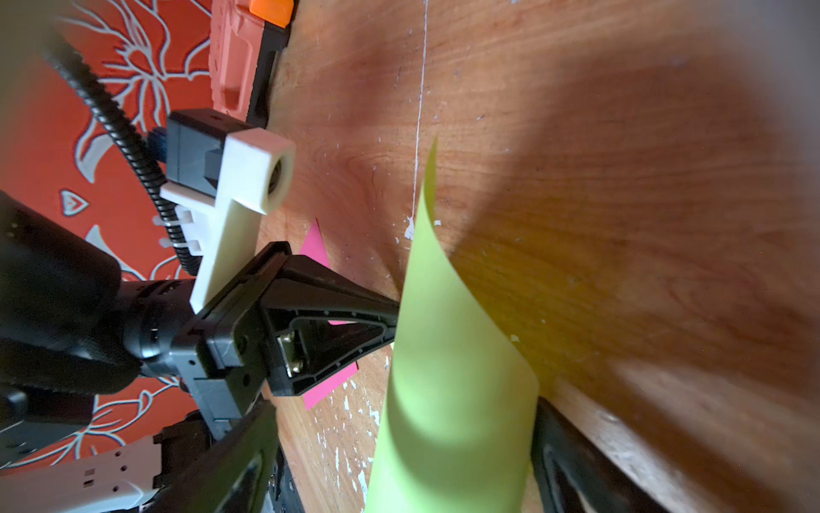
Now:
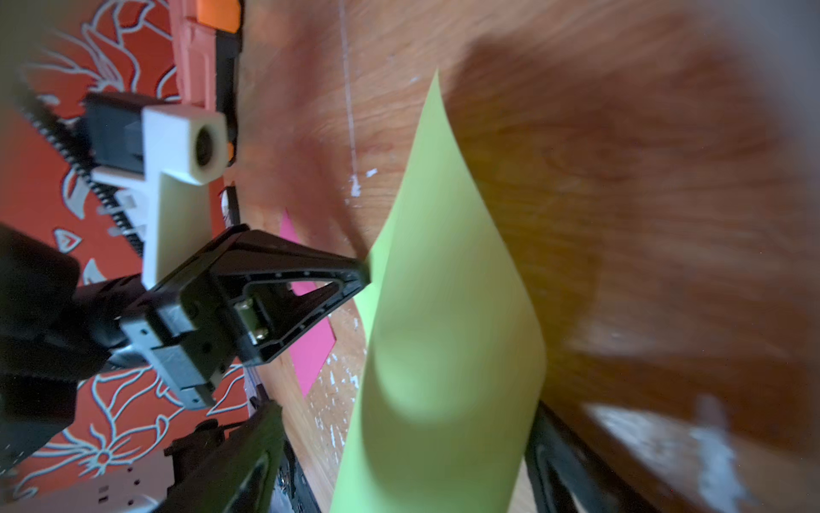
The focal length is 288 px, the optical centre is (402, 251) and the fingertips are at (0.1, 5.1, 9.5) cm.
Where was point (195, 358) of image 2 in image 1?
[235, 392]
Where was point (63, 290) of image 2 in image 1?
[105, 298]
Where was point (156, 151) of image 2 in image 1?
[231, 179]
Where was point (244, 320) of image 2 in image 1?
[283, 353]
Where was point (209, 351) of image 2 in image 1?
[248, 384]
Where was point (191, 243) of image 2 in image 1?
[236, 263]
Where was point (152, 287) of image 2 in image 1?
[200, 311]
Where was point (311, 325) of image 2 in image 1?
[348, 363]
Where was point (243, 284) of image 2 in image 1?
[290, 318]
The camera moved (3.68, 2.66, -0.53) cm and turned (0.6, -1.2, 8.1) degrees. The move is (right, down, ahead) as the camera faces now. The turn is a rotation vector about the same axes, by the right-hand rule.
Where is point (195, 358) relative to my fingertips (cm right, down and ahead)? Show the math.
In image 1: (235, 392)
Lens distortion: small
With the camera's turn undone = (235, 392) rotated by (-0.6, 1.2, -8.1) degrees = (264, 416)
Shift in x = 264 - 195 = 69 px
Pixels from centre = 264 - 402 = -138 px
Depth = (focal length * move right - pixels from centre * move ahead) / shift = (288 * 3.68 - (-138) * (-0.53)) / 69 = (1059.84 - 73.14) / 69 = 986.7 / 69 = 14.3 cm
Right of the camera: about -10.3 cm
Down from the camera: about 5.0 cm
Offset = (right, down, depth) - fingertips = (-10.3, 5.0, 14.3) - (0.1, 5.1, 9.5) = (-10.4, -0.1, 4.8) cm
Is that point where the fingertips would close? no
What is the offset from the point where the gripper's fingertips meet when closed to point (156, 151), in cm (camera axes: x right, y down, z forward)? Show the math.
In image 1: (231, 179)
Lens distortion: small
With the camera's turn undone = (231, 179) rotated by (-0.6, 1.2, -8.1) degrees = (231, 207)
Shift in x = 231 - 156 = 75 px
Pixels from centre = 231 - 402 = -171 px
Depth = (focal length * move right - pixels from centre * move ahead) / shift = (288 * 3.68 - (-171) * (-0.53)) / 75 = (1059.84 - 90.63) / 75 = 969.21 / 75 = 12.9 cm
Right of the camera: about -11.1 cm
Down from the camera: about -4.2 cm
Offset = (right, down, depth) - fingertips = (-11.1, -4.2, 12.9) - (0.1, 5.1, 9.5) = (-11.2, -9.3, 3.4) cm
Is that point where the fingertips would close? no
